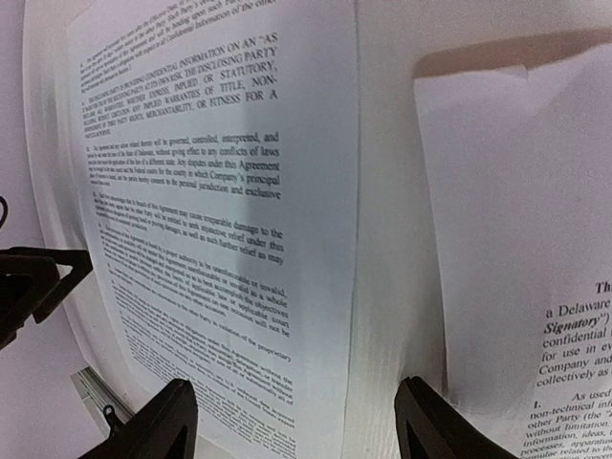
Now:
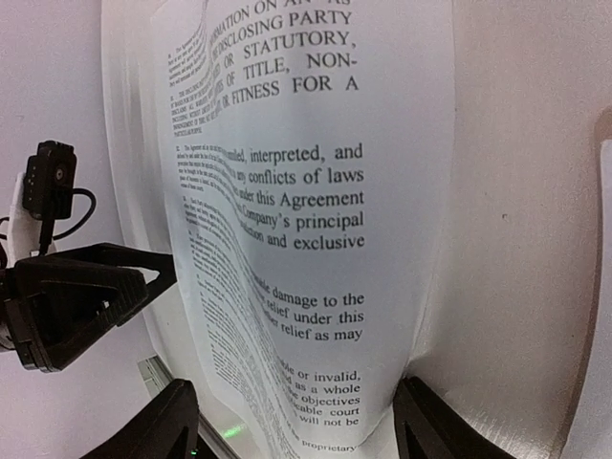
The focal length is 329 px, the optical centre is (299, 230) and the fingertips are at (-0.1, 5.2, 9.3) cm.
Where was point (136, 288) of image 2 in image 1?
[49, 273]
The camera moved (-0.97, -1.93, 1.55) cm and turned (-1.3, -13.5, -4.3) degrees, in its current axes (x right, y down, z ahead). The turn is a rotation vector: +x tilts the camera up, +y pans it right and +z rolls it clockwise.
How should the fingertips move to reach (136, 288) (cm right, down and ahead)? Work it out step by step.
Match in image 1: (49, 273)
Lens distortion: significant, but it mostly cancels in the depth
Corrected for the turn = (49, 273) rotated by (1.3, 13.5, 4.3) degrees = (153, 247)
Disparity in y = 247 - 288 = -41 px
Pixels from centre = 247 - 230 = 17 px
Depth = (focal length · move down - pixels from centre · move ahead) / disparity = (329 · (-1.93) - 17 · 1.55) / (-41) = (-634.97 - 26.35) / (-41) = -661.32 / (-41) = 16.1 cm
Right of the camera ≈ -8.8 cm
Down from the camera ≈ 3.1 cm
Offset = (right, down, depth) - fingertips = (-8.8, 3.1, 16.1) - (-0.1, 5.2, 9.3) = (-8.7, -2.1, 6.8) cm
Between the fingers? no
